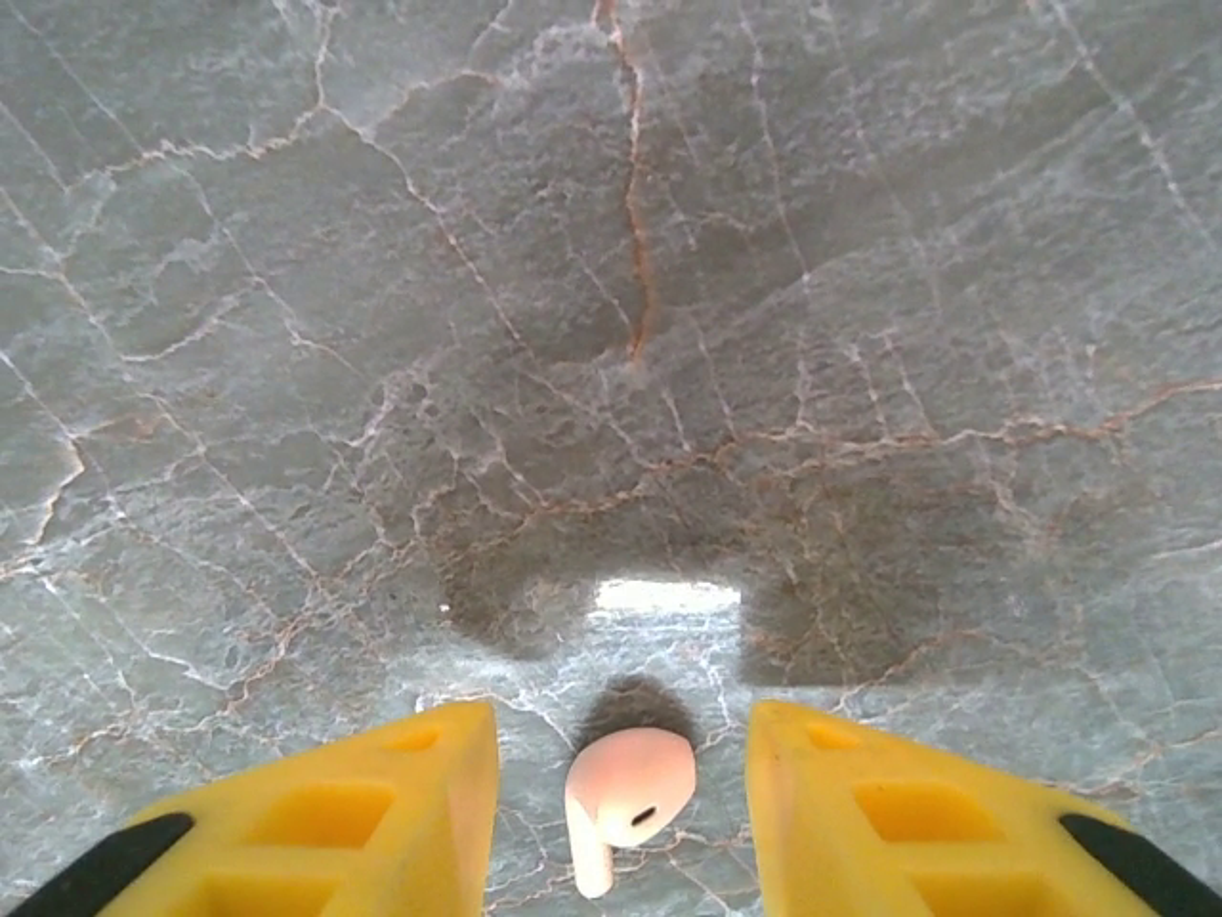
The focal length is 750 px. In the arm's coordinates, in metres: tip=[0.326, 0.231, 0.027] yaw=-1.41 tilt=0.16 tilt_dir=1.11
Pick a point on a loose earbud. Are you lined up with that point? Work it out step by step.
Loose earbud: at (627, 780)
Going straight down, the gripper lands at: (631, 678)
Error right in the picture ≈ 0.000 m
Error up in the picture ≈ -0.011 m
Picture right, in the arm's axes = (cos(yaw), sin(yaw)) = (cos(-1.41), sin(-1.41)) = (0.160, -0.987)
Picture up, in the arm's axes = (-sin(yaw), cos(yaw)) = (0.987, 0.160)
Move = error right × picture right + error up × picture up = 0.000 × (0.160, -0.987) + (-0.011) × (0.987, 0.160) = (-0.011, -0.002) m
Target = tip + move = (0.326, 0.231) + (-0.011, -0.002) = (0.315, 0.229) m
Distance to move = √((-0.011)² + (-0.002)²) = 0.011 m
Lined up (within 0.02 m)? 0.011 < 0.02, so yes
